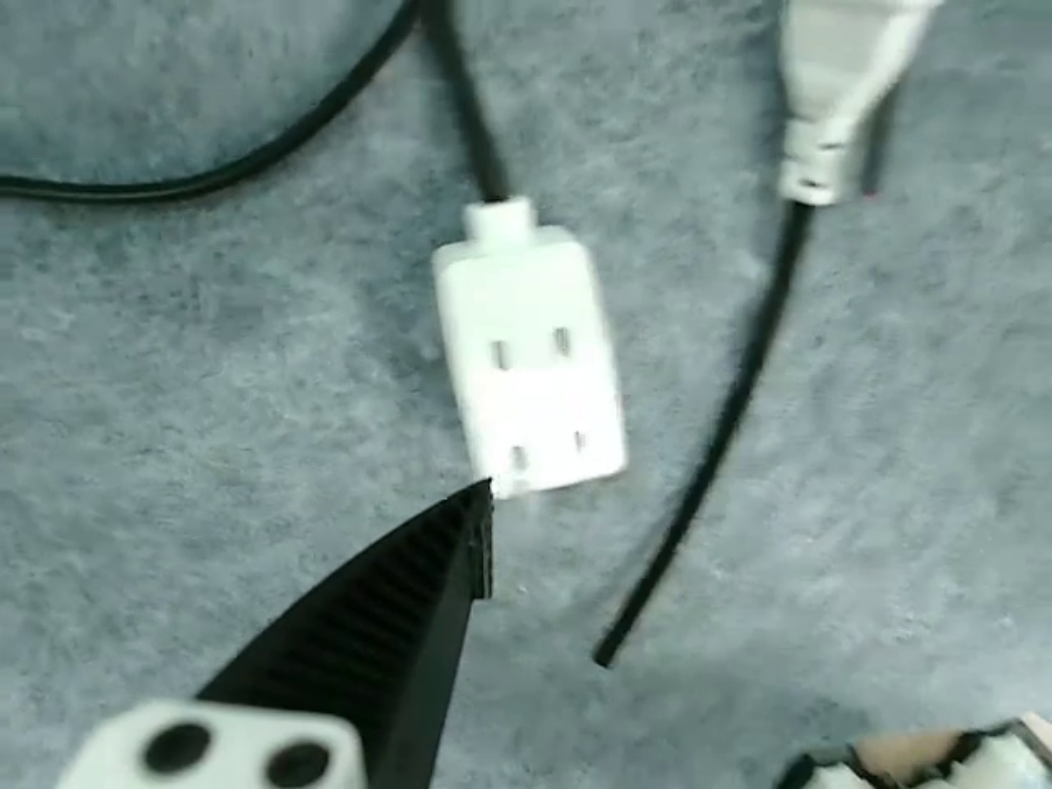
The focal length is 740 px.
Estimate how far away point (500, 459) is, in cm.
14.5
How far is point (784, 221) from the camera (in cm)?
14.7
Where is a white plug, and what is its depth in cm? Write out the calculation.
Location: (520, 304)
Opposite edges: (501, 205), (556, 487)
Size in pixels = √((556 − 501)² + (487 − 205)²) = 287 px
Real size ≈ 5.6 cm
Distance from the camera = focal length × real size ÷ size in pixels = 740 × 5.6 ÷ 287 = 14.4 cm
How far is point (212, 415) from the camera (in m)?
0.161
